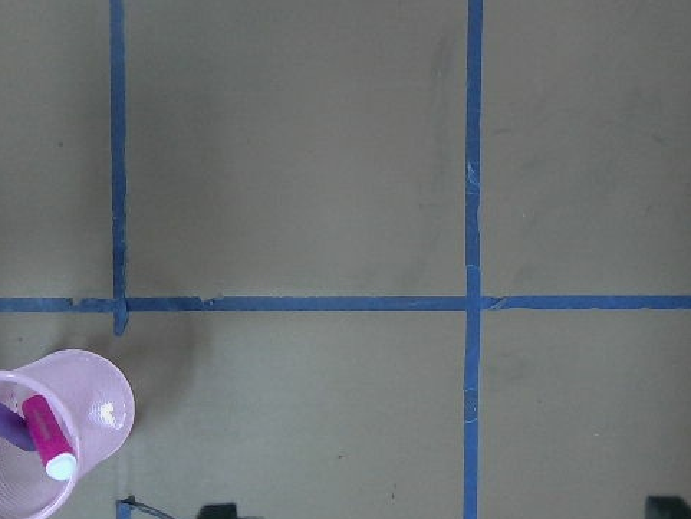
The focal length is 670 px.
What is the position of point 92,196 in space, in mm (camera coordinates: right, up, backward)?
(-173, 43, -472)

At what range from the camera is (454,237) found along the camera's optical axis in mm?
465

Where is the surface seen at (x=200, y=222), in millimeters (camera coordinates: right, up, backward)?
(-100, 26, -471)

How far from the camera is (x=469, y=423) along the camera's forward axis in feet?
1.543

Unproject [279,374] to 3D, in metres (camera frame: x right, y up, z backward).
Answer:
(-0.046, -0.081, -0.473)

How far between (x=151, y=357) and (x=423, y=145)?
0.788ft

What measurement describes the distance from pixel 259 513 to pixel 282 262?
7.11 inches

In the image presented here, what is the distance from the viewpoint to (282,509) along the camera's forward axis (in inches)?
18.80

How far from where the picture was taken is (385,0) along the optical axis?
460 mm

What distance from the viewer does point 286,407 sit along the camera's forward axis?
0.474 metres

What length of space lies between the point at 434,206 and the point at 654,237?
157mm

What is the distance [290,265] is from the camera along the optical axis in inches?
18.50

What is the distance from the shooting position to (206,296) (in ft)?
1.552

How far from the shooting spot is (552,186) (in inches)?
18.17

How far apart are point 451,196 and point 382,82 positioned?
0.300 feet

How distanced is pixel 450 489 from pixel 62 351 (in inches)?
11.30

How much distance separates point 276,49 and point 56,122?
0.158 metres

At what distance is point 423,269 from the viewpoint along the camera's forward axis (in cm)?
46.7
